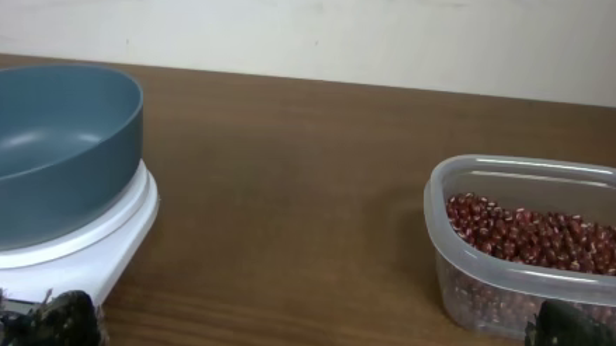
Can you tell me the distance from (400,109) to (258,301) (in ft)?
1.07

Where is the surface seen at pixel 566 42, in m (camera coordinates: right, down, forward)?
(0.318, -0.161, 0.543)

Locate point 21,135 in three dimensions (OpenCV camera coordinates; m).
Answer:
(-0.228, -0.030, 0.365)

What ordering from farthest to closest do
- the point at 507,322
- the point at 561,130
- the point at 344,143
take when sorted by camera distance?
the point at 561,130 → the point at 344,143 → the point at 507,322

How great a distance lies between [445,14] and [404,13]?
4.9 cm

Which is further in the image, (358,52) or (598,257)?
(358,52)

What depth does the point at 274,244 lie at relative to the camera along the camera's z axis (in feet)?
1.15

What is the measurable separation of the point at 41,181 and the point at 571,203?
0.34 m

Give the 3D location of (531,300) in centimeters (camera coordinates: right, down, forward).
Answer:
(12.0, 6.9, 24.4)

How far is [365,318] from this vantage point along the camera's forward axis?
296 mm

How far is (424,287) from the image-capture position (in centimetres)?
31.9

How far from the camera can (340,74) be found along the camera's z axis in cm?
60.8

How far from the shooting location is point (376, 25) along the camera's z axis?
1.854ft

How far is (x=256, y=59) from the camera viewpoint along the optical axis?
2.011 feet

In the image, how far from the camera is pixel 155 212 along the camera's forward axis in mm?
354

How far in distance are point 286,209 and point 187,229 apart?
8.2 centimetres

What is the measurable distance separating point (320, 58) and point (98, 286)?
1.349 feet

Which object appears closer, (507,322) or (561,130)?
(507,322)

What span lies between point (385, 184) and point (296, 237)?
11.0cm

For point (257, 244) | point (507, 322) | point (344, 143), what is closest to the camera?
point (507, 322)

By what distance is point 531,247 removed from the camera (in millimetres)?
295

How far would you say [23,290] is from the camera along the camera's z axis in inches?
10.96

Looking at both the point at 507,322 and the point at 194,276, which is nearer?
the point at 507,322
